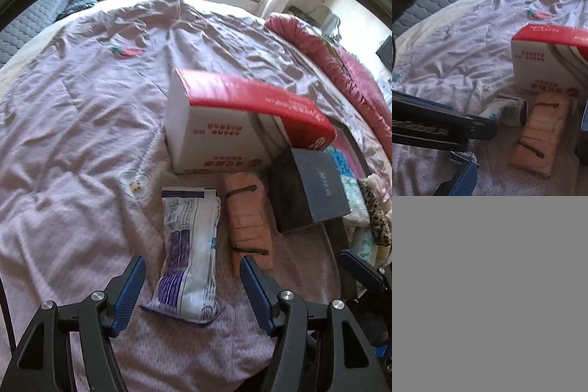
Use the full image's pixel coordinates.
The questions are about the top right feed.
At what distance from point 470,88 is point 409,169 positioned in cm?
14.0

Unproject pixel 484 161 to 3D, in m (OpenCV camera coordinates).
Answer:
(-0.008, 0.068, 0.191)

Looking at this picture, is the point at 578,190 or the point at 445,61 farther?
the point at 445,61

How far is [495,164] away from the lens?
0.609 ft

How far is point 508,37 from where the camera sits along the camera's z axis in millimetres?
370

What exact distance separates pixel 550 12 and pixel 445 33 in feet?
0.938

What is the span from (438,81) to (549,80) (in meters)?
0.193

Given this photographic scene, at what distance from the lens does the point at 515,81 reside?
0.248m

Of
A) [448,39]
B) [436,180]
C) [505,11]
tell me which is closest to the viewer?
[436,180]

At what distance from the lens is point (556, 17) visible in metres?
0.427

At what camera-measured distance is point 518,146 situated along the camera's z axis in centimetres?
18.8

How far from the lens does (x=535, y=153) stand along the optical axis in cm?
17.6

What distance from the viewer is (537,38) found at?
0.663ft

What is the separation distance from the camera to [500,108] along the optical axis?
19.6 cm

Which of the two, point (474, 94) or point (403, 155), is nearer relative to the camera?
point (403, 155)

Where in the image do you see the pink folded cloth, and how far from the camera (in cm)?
(538, 136), 18.4 cm

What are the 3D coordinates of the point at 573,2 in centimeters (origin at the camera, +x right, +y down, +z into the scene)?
(23.6, -30.3, 47.3)

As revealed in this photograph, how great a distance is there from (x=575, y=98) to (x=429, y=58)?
0.992ft
